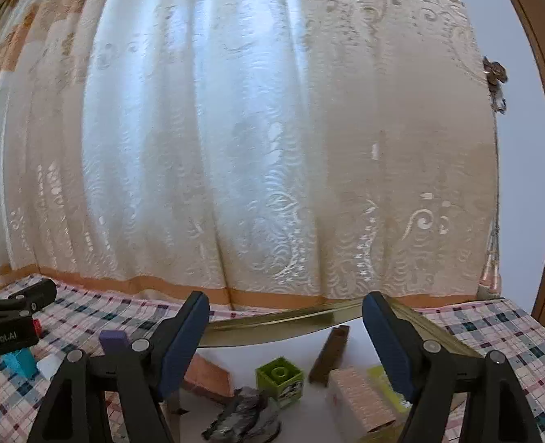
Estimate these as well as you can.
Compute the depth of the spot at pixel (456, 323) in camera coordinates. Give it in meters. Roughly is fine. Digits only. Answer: 0.29
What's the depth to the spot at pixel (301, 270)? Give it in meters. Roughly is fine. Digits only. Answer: 0.37
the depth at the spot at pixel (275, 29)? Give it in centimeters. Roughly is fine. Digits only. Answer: 29
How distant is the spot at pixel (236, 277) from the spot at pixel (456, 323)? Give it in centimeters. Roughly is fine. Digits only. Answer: 37
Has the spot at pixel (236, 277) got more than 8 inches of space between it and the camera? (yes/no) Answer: yes
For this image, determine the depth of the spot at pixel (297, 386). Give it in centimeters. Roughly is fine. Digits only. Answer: 19
